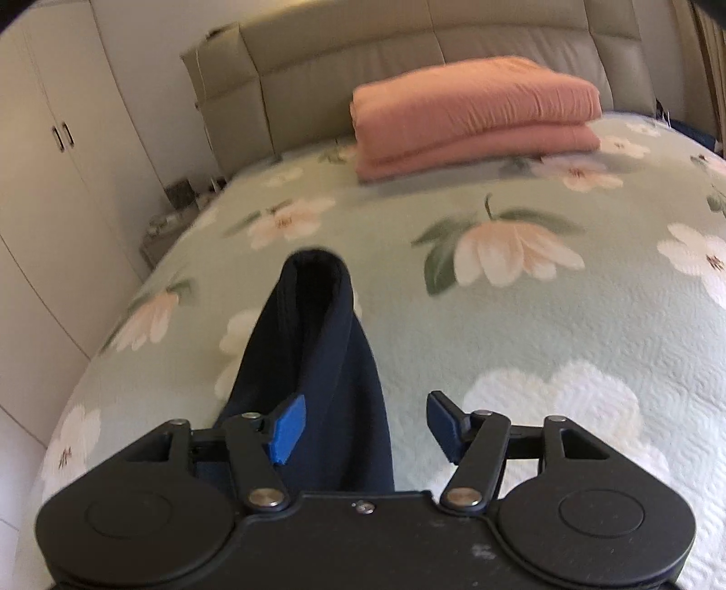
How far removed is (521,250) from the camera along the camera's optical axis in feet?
1.385

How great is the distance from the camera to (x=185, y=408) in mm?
365

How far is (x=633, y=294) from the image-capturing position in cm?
31.3

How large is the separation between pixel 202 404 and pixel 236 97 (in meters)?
1.175

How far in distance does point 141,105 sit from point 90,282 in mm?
923

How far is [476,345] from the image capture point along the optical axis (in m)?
0.331

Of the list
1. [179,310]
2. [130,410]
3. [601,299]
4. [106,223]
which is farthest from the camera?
[106,223]

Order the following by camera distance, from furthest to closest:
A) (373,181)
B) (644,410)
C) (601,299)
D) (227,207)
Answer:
(227,207), (373,181), (601,299), (644,410)

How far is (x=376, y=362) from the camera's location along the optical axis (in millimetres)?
350

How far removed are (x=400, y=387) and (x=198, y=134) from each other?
1564 millimetres

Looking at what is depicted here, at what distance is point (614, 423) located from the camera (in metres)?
0.224

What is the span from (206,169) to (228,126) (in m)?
0.401

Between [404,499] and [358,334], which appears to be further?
[358,334]

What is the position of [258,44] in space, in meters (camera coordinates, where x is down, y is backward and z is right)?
(-1.001, -0.875, -0.401)

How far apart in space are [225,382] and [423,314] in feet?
0.826

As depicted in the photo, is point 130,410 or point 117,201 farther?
point 117,201

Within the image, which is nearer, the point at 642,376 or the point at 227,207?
the point at 642,376

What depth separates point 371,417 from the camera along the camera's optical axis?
0.273 meters

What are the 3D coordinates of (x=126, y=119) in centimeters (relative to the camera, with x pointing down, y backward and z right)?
(-101.2, -114.9, -122.8)

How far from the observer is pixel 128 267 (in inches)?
48.46

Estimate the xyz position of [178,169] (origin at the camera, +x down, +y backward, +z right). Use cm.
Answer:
(-75.5, -138.2, -96.2)

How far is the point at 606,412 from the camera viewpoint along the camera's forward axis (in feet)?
0.770

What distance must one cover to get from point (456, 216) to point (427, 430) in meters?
0.372
